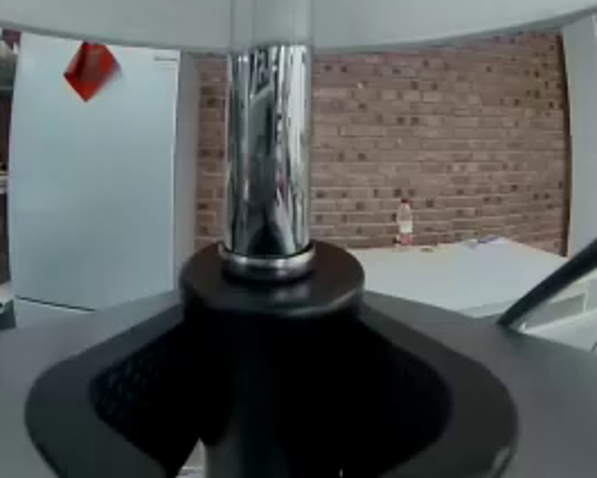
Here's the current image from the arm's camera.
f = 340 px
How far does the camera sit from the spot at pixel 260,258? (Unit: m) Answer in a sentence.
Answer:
Relative to the camera, the spot at pixel 260,258 sits at a depth of 0.084 m.
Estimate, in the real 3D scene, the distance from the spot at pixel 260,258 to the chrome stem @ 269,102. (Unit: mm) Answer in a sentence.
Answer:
Measured point to point, the spot at pixel 260,258 and the chrome stem @ 269,102 are 37 mm apart.
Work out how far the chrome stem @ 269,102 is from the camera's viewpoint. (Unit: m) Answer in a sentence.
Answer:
The estimated depth of the chrome stem @ 269,102 from the camera is 0.071 m.
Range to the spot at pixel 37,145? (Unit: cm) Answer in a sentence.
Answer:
In this image, the depth of the spot at pixel 37,145 is roughly 79.3 cm.
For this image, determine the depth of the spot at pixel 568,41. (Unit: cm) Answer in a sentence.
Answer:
Along the camera's viewing axis, the spot at pixel 568,41 is 144.4 cm out.
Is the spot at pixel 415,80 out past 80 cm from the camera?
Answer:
Yes.
